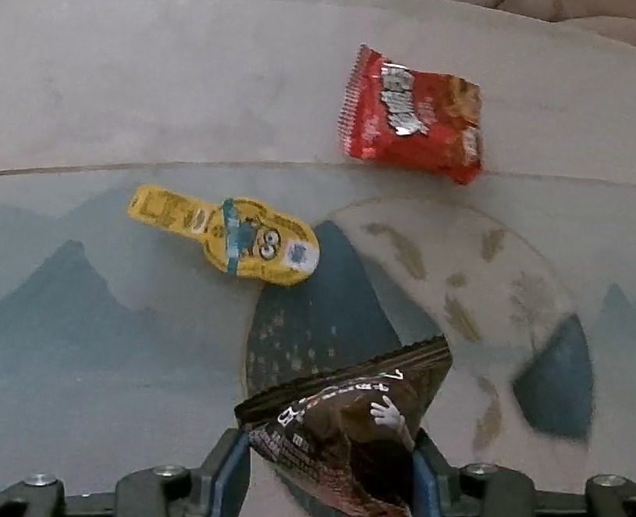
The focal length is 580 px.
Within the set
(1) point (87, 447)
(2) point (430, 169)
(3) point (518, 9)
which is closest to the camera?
(1) point (87, 447)

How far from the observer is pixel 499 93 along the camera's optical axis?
0.468 metres

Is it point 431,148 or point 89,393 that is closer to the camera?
point 89,393

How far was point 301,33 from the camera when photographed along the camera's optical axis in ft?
1.461

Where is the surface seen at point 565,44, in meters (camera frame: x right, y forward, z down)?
(0.243, 0.516, -0.216)

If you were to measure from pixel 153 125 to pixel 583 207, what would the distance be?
1.105ft

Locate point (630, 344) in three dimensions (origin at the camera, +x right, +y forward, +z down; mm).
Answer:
(242, 405, 63)

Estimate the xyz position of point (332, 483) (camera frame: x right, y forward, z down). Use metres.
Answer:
(0.003, 0.138, 0.056)

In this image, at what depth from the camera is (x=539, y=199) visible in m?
0.434

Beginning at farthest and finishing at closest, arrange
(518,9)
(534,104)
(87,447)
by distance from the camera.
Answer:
(518,9), (534,104), (87,447)

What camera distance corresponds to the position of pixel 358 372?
0.147 metres

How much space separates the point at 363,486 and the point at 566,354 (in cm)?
30.4

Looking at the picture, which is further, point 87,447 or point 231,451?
point 87,447

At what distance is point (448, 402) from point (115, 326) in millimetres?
211

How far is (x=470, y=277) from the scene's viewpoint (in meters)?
0.394

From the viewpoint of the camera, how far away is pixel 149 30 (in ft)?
1.373

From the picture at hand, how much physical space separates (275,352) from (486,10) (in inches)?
15.06

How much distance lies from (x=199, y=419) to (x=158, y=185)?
6.04 inches

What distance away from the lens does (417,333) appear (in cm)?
37.0

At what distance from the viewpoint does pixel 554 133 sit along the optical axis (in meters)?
0.465

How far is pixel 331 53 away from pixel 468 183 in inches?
5.94

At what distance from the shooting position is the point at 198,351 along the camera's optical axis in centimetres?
33.7
